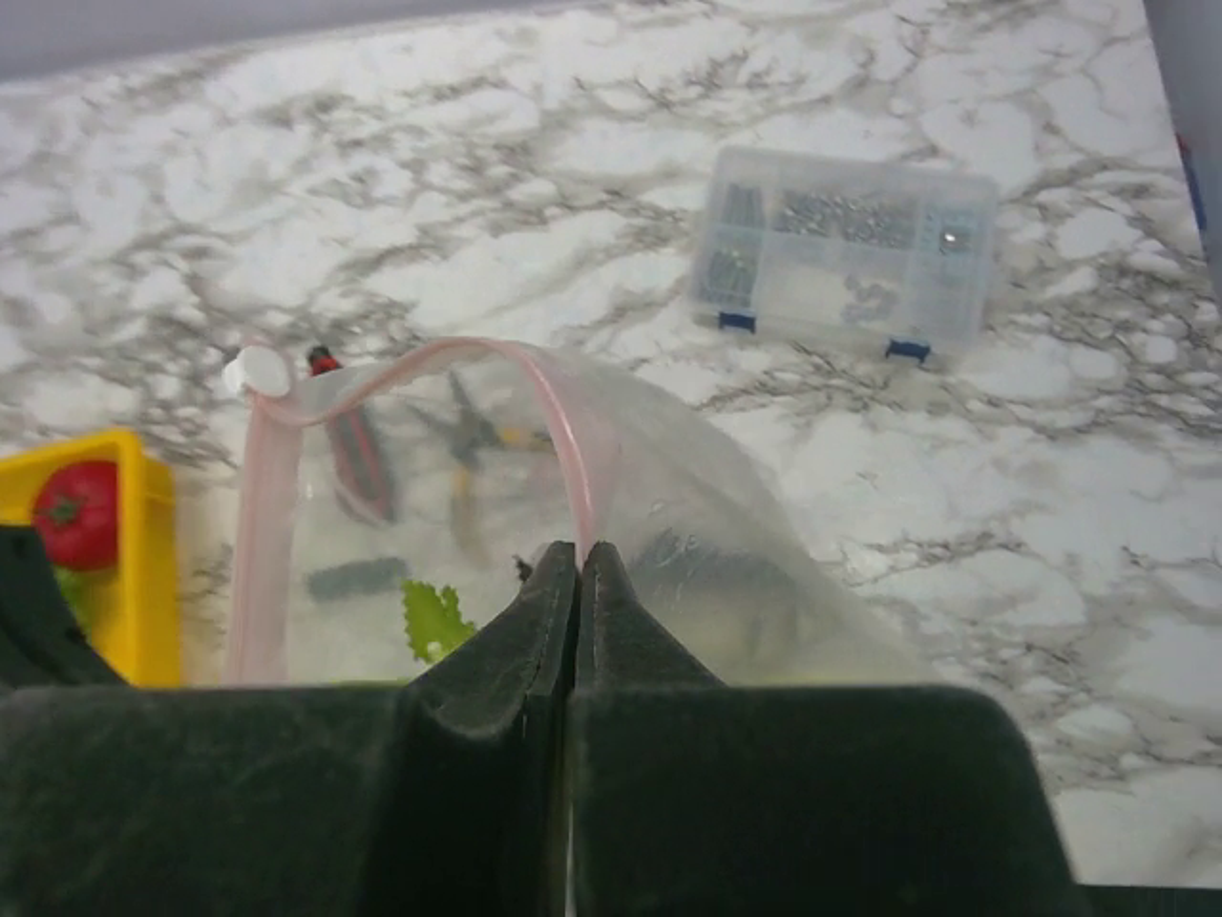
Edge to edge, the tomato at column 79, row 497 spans 6 cm.
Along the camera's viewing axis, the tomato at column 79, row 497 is 54 cm out.
